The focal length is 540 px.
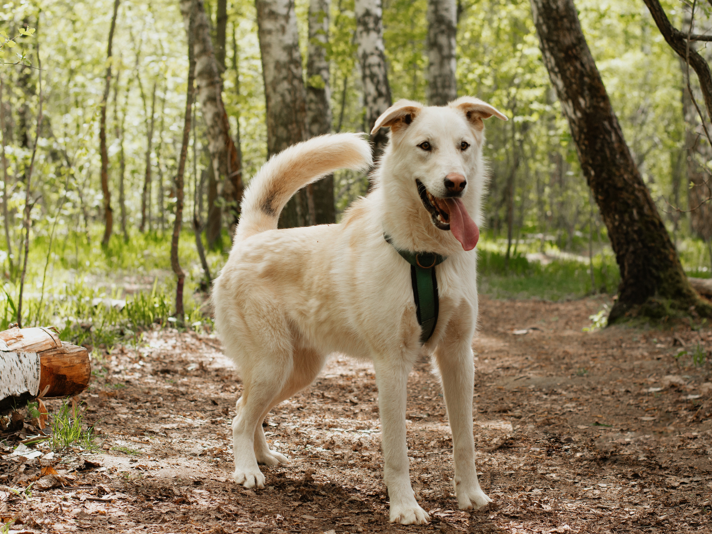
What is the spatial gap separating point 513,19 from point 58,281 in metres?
11.3

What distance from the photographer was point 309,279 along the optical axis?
9.37ft

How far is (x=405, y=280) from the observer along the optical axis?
2.49 metres

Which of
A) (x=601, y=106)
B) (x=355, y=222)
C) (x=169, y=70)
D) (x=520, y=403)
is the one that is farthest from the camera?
(x=169, y=70)

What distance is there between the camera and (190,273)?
738cm

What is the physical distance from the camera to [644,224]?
5.51 m

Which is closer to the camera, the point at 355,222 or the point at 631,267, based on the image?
the point at 355,222

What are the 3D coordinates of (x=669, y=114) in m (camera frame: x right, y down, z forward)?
(9.64, -4.69, 16.79)

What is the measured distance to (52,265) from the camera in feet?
23.8

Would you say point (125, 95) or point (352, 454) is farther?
point (125, 95)

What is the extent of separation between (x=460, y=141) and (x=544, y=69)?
34.6ft

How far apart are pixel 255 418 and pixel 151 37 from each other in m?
7.64

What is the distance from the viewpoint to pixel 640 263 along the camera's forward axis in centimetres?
556

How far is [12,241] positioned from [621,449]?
29.3ft

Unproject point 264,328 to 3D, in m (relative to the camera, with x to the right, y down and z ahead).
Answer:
(-0.48, 0.32, 2.86)

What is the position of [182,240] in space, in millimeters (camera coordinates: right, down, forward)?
(-3209, -491, 10066)

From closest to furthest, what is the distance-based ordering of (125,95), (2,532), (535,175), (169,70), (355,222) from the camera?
(2,532)
(355,222)
(169,70)
(125,95)
(535,175)

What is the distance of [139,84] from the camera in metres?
9.82

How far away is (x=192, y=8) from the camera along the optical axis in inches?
228

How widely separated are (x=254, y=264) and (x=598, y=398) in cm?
274

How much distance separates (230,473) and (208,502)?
440mm

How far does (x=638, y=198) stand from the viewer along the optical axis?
5.52 m

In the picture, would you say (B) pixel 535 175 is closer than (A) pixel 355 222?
No
